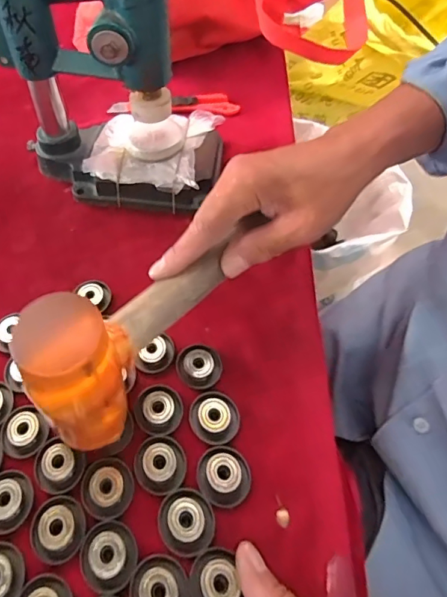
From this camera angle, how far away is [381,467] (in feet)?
1.453

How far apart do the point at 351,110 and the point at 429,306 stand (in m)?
0.955

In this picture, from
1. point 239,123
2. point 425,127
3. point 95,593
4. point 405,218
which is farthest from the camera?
point 405,218

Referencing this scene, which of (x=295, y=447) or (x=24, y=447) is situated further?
(x=295, y=447)

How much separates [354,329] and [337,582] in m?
0.251

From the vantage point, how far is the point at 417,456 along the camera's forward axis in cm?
41.5

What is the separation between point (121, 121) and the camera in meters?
0.473

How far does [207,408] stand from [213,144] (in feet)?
0.849

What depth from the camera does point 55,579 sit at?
299mm

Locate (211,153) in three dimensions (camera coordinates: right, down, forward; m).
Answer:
(-0.014, -0.154, 0.452)

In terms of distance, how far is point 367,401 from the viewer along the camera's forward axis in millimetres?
493

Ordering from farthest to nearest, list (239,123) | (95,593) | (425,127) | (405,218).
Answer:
(405,218), (239,123), (425,127), (95,593)

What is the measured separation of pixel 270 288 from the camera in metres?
0.408

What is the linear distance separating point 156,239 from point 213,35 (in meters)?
0.355

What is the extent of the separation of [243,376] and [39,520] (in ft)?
0.535

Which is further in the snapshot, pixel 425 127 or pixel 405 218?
pixel 405 218

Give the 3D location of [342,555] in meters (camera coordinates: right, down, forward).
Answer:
(0.061, 0.136, 0.327)

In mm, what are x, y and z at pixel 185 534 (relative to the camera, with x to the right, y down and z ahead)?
(-28, 128, 313)

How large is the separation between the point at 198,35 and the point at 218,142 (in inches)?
10.24

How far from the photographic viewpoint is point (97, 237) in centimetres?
43.9

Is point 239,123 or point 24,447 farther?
point 239,123

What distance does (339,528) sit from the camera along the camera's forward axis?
1.107 ft

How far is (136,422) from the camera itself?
346 millimetres
